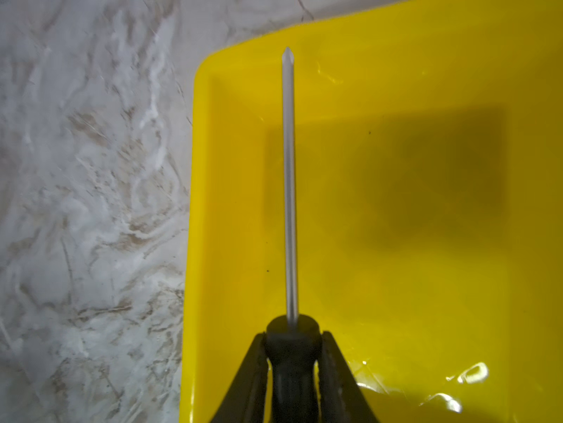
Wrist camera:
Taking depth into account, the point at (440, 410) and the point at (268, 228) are 16 centimeters apart.
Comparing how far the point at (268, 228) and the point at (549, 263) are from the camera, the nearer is the point at (549, 263).
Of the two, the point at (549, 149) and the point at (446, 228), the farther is the point at (446, 228).
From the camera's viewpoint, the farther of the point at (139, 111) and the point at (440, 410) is the point at (139, 111).
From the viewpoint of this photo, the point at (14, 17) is 34 centimeters away.
